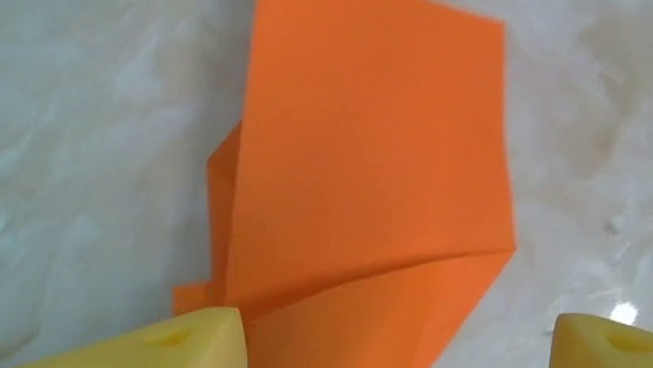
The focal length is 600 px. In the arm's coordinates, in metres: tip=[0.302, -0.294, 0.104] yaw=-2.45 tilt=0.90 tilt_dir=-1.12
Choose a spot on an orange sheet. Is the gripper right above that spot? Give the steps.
Orange sheet: pixel (362, 206)
Spot straight below the gripper: (311, 357)
Error right in the picture ~ 0.014 m
Error up in the picture ~ 0.045 m
Picture right, in the arm's axes = (cos(yaw), sin(yaw)) = (cos(-2.45), sin(-2.45)) = (-0.770, -0.638)
Picture up, in the arm's axes = (-sin(yaw), cos(yaw)) = (0.638, -0.770)
Move = error right * picture right + error up * picture up = 0.014 * (-0.770, -0.638) + 0.045 * (0.638, -0.770) = (0.018, -0.044) m
New position = tip + move = (0.302, -0.294) + (0.018, -0.044) = (0.320, -0.338) m
Distance to move = sqrt(0.018**2 + (-0.044)**2) = 0.048 m
Lined up (within 0.02 m)? 0.048 >= 0.02, so no
